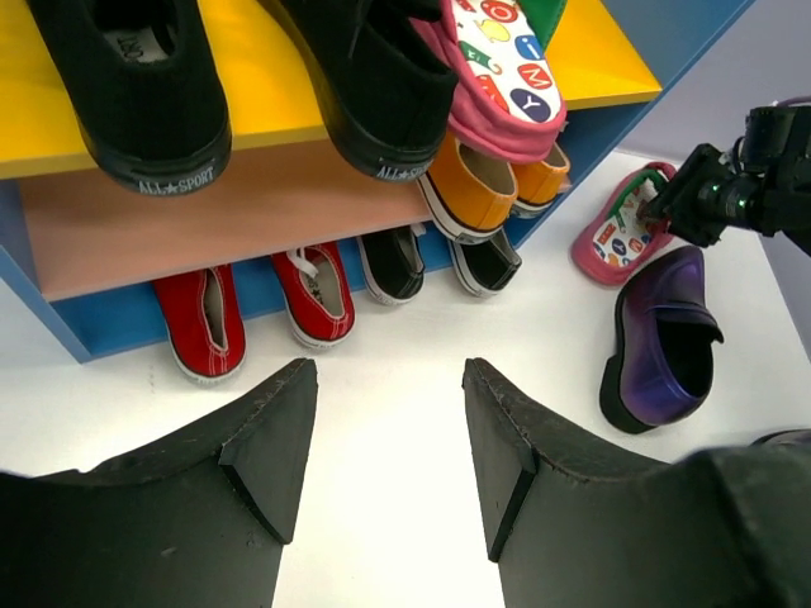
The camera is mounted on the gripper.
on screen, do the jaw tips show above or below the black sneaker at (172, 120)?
In the picture, the jaw tips are below the black sneaker at (172, 120).

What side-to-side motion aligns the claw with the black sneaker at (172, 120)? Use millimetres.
Roughly 92 mm left for the black sneaker at (172, 120).

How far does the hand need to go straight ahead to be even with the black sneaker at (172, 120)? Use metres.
0.108 m from the fingertips.

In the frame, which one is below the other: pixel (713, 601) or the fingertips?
Pixel (713, 601) appears below the fingertips in the frame.

